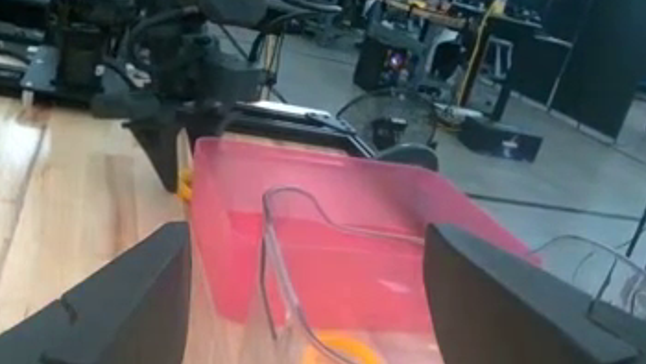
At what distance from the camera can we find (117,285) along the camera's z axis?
0.075 m

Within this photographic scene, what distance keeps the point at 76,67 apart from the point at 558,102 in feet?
17.457

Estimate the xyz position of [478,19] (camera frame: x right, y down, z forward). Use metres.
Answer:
(1.156, -1.224, 4.560)

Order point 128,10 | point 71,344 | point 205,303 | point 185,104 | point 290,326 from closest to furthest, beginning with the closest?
point 71,344
point 290,326
point 205,303
point 185,104
point 128,10

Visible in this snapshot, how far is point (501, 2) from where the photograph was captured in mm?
4467

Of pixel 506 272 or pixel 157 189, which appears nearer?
pixel 506 272

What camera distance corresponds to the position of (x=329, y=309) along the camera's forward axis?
419 millimetres

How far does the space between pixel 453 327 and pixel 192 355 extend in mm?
294

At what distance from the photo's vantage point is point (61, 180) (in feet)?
1.689

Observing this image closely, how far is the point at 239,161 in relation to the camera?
537 mm

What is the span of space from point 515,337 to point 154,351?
4.7 centimetres

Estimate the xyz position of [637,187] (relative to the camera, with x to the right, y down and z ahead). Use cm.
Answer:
(227.3, 3.0, 461.8)

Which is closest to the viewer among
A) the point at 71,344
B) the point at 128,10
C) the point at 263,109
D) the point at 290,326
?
the point at 71,344

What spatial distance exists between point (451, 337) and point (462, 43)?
4852 mm

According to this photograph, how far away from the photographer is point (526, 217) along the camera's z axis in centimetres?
338.0

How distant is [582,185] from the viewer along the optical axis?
14.071ft

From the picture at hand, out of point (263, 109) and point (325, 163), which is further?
point (263, 109)

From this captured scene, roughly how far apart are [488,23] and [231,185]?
4281 mm

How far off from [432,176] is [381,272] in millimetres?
213

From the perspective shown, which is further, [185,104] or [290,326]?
[185,104]

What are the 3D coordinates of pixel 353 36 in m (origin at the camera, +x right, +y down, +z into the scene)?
(0.272, -1.369, 5.586)

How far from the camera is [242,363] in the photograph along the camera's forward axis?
0.373 metres

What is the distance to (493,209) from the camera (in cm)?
336.8
